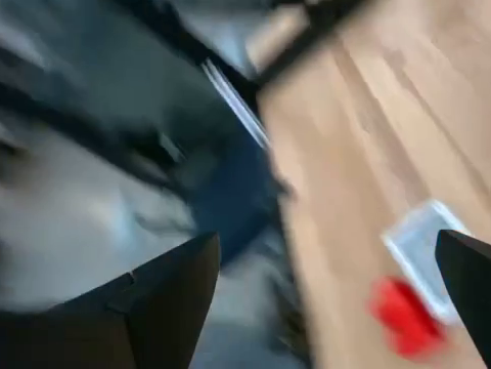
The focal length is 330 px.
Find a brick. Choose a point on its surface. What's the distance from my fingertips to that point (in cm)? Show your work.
Where the fingertips would meet: pixel (327, 243), depth ≈ 10.9 cm
Brick: pixel (406, 314), depth ≈ 27.9 cm
Forward = object depth − fingertip depth = 27.9 − 10.9 = 17.0 cm
Right of the fingertips ≈ 8.4 cm
Down from the fingertips ≈ 8.9 cm
Straight-line distance = √(forward² + right² + down²) = √(17.0² + 8.4² + 8.9²) = 20.9 cm
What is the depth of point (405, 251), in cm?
31.4
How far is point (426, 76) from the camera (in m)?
0.40
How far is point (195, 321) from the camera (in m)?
0.09
